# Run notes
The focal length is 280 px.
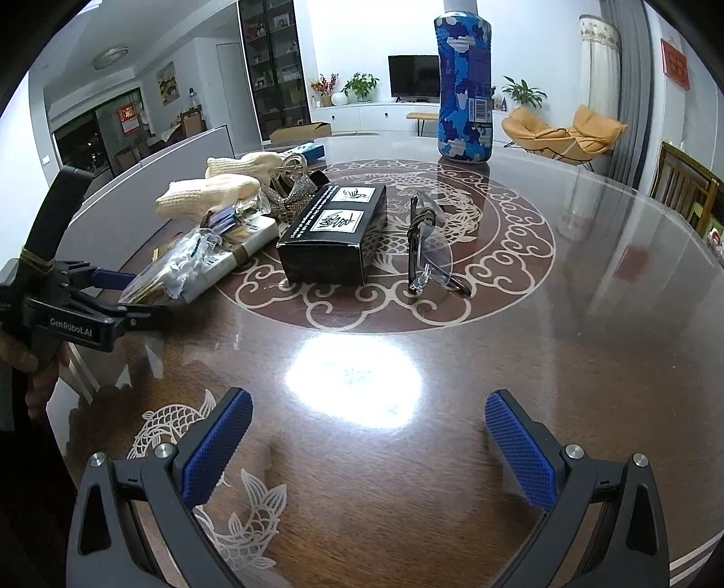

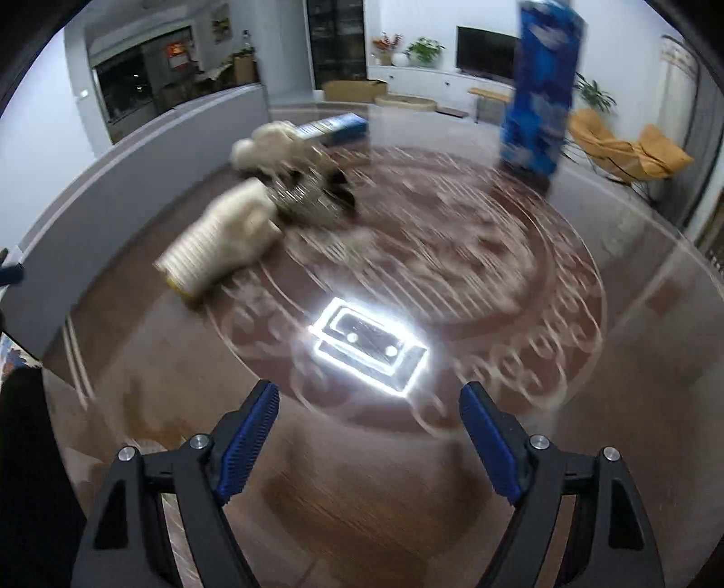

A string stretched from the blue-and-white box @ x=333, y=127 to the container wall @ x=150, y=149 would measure 0.24 m.
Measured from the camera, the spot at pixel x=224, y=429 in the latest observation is 0.07 m away.
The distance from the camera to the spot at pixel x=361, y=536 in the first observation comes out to 0.09 m.
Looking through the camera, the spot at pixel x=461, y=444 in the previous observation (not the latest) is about 0.12 m away.
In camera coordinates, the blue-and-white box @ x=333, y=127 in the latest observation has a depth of 0.31 m.
